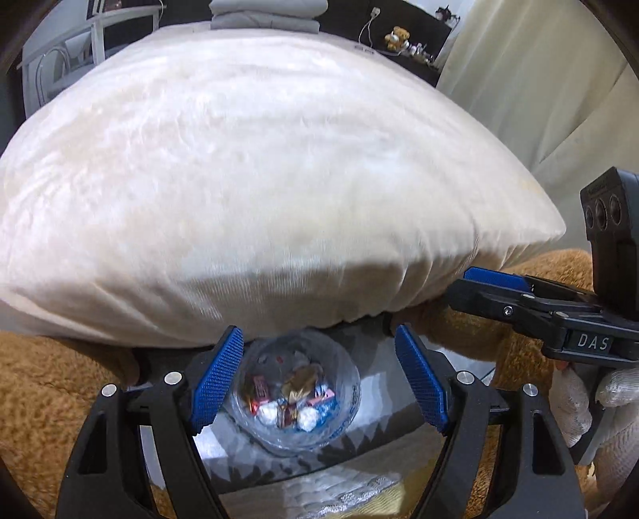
(1) depth of the big white plush pillow near (255, 179)
Reply in plain English.
Solution: Approximately 19.6 cm.
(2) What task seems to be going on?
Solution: Someone seems to be using hand-held grippers to handle or arrange a large cream pillow on a bed.
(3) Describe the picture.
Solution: A gripper with blue textured pads is in front of a big cream pillow and a clear bowl of small colorful wrapped items, with brown fuzzy fabric at the sides and a second gripper held by a gloved hand on the right.
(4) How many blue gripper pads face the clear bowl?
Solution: Two
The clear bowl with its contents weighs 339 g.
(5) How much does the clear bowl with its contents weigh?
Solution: 339 g
